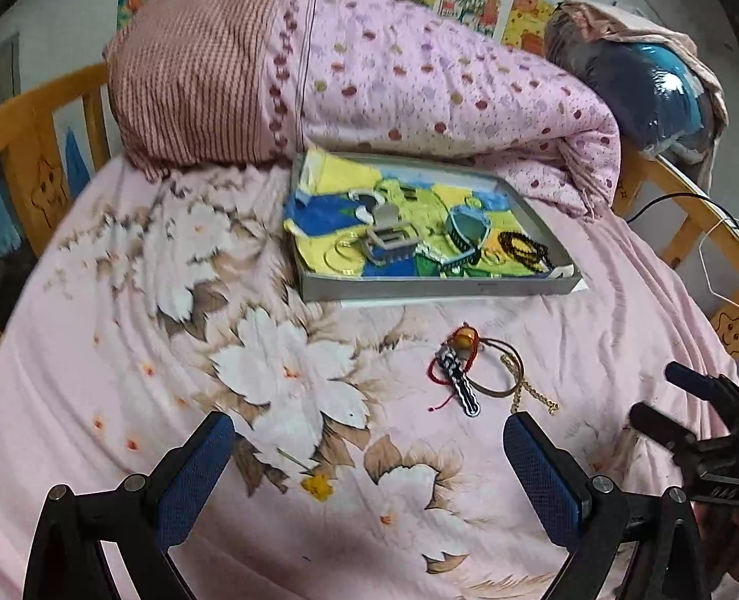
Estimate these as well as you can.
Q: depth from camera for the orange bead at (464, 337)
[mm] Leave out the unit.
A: 263
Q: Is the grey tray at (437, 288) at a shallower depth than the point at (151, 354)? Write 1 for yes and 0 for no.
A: 0
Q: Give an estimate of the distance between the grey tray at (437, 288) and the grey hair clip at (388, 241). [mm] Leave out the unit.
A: 68
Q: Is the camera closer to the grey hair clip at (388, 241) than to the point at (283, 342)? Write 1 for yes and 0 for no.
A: 0
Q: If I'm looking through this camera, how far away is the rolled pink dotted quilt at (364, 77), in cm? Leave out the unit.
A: 36.1
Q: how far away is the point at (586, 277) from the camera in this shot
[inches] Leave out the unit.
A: 15.8
